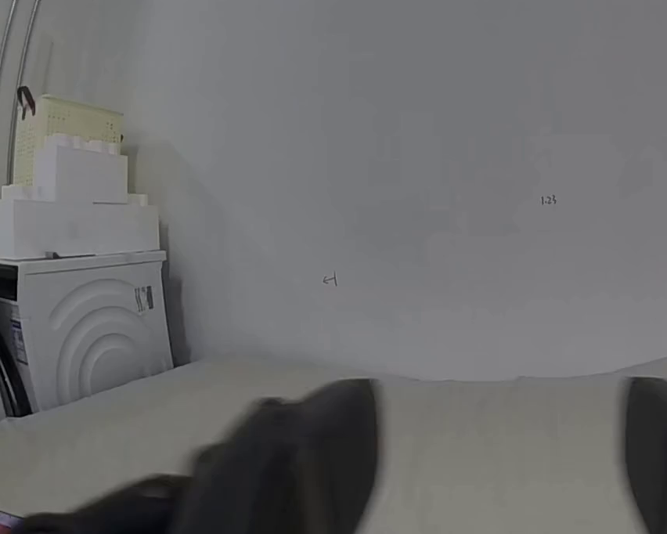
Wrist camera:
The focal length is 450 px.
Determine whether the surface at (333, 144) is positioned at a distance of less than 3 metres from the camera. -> Yes
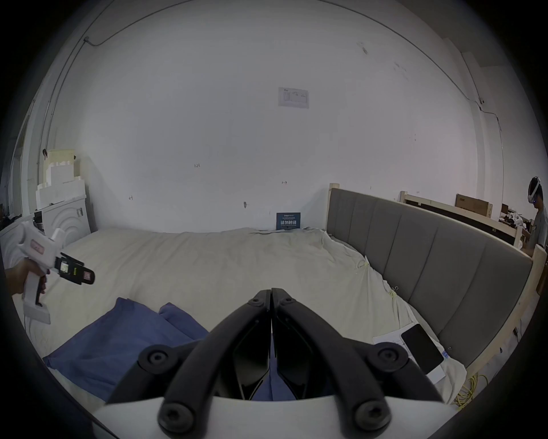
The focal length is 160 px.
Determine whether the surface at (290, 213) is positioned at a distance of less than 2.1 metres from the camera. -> Yes
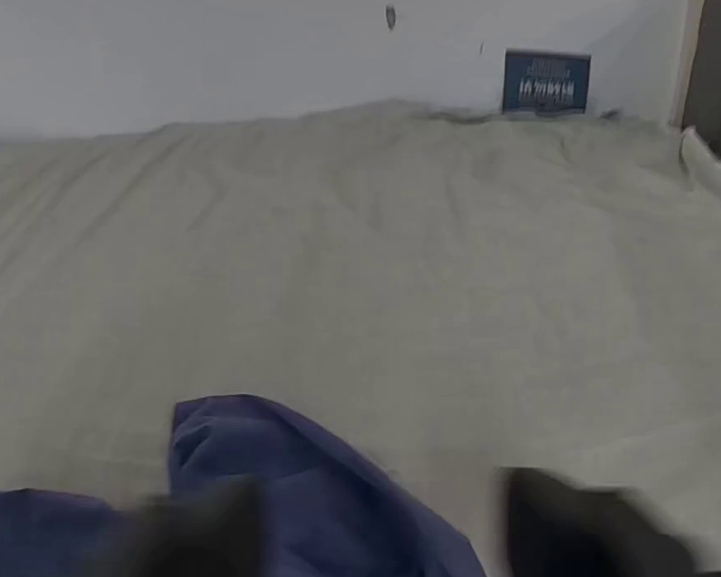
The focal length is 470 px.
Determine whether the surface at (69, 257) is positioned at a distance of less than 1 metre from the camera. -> Yes
